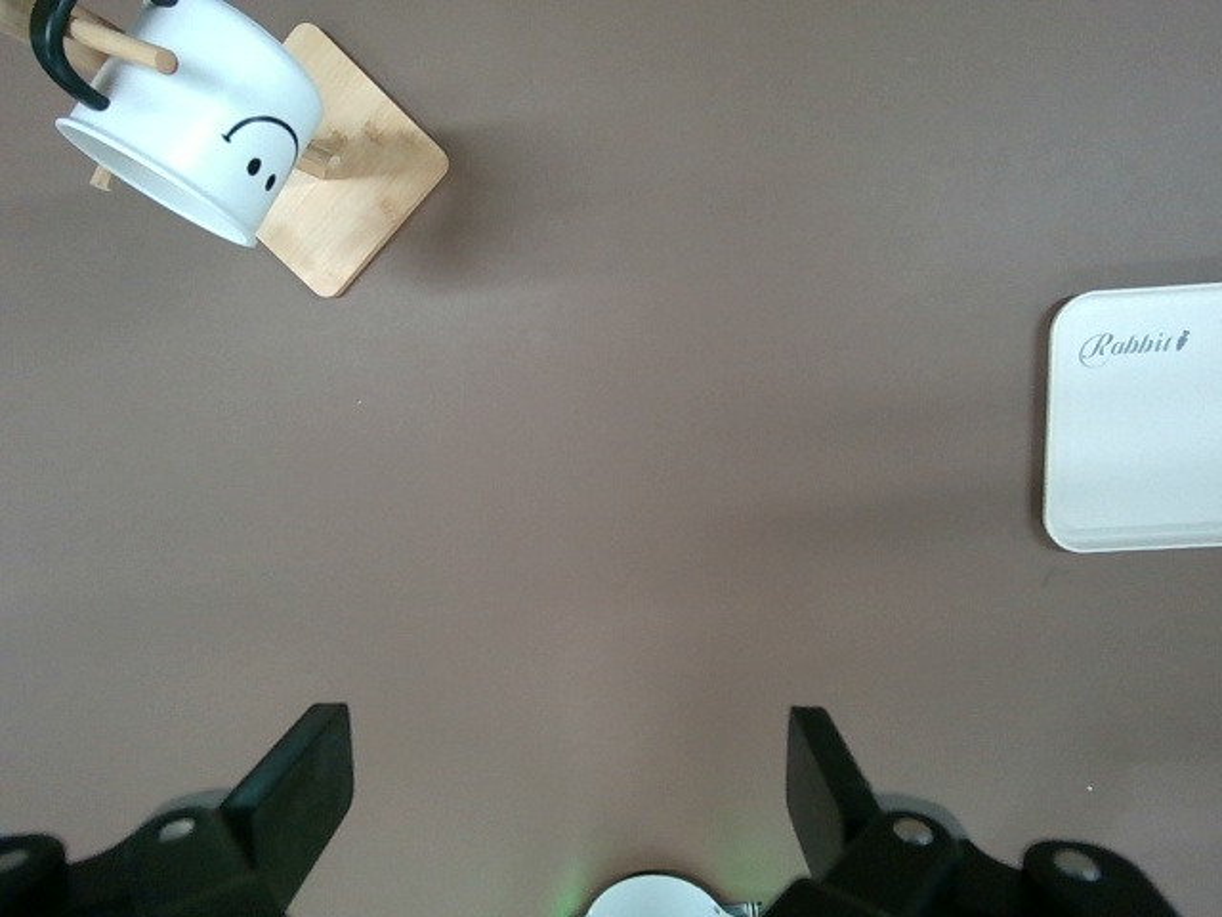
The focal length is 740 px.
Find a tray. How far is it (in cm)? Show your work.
Position in the image: (1148, 411)
Opposite edges: (1131, 289), (1131, 551)
Span in pixels = 551 - 289 = 262 px
Real span ~ 22.1 cm
Distance from the camera = focal length * real span / span in pixels = 740 * 22.1 / 262 = 62.4 cm
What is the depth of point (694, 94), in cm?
59.3
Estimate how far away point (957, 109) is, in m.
0.586
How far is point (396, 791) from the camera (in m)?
0.714
